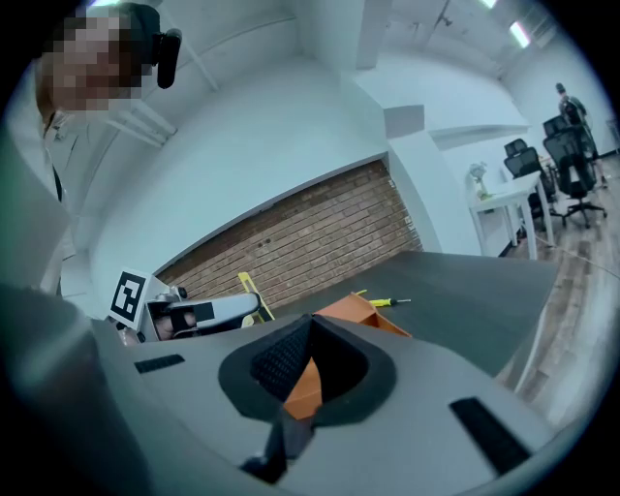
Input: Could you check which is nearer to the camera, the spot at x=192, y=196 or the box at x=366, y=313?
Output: box at x=366, y=313
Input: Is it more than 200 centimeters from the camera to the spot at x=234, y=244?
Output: no
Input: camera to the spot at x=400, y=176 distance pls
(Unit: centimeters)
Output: 89.6
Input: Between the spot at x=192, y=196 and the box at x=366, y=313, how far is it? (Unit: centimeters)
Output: 139.1
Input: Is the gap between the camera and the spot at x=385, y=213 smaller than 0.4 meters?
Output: no
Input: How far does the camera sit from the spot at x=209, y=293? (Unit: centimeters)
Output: 108.3
